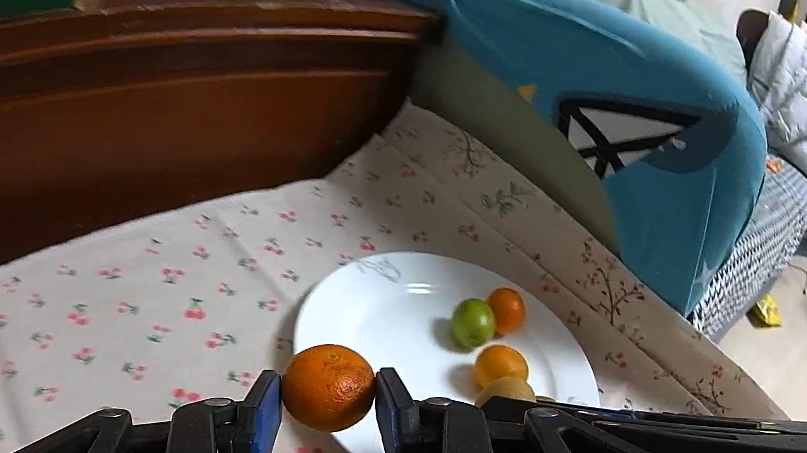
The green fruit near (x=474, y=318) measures 29 mm across.
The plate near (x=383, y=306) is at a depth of 337 mm.
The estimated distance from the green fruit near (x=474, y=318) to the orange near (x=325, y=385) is 195 mm.
